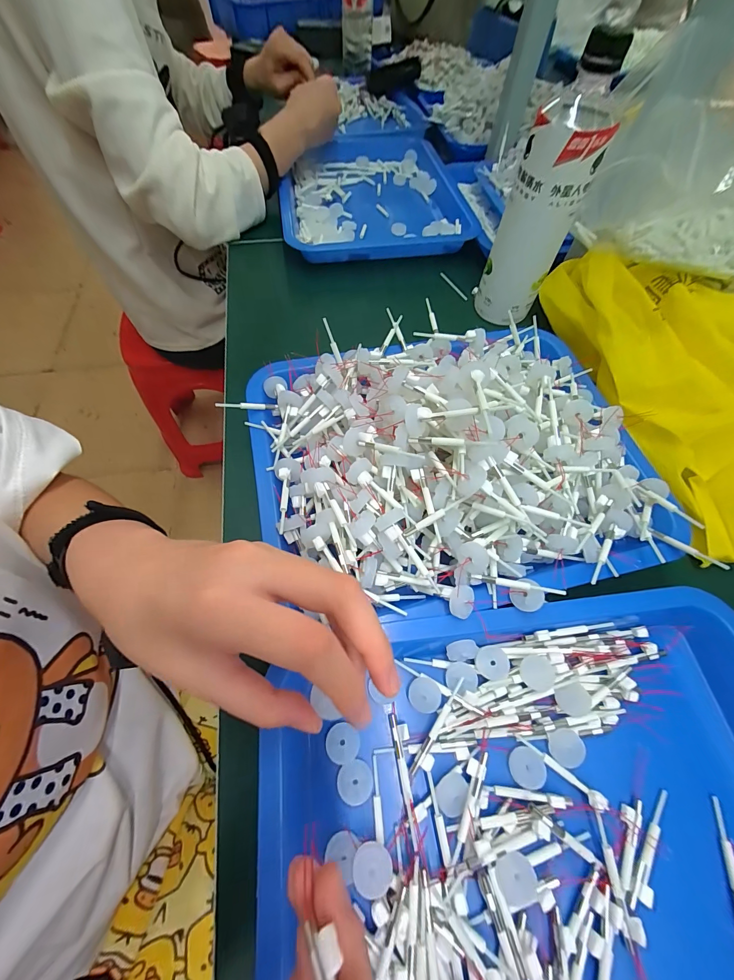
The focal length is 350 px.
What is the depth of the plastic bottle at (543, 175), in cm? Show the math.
Edges: (620, 30), (482, 320)
Physical size ≈ 31.8 cm
Size in pixels = √((620 − 482)² + (320 − 30)²) = 321 px
Distance from the camera = focal length × physical size ÷ size in pixels = 350 × 31.8 ÷ 321 = 34.7 cm
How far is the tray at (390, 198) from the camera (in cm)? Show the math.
Edges: (280, 220), (469, 208)
Physical size ≈ 29.9 cm
Size in pixels = √((469 − 280)² + (220 − 208)²) = 189 px
Distance from the camera = focal length × physical size ÷ size in pixels = 350 × 29.9 ÷ 189 = 55.4 cm
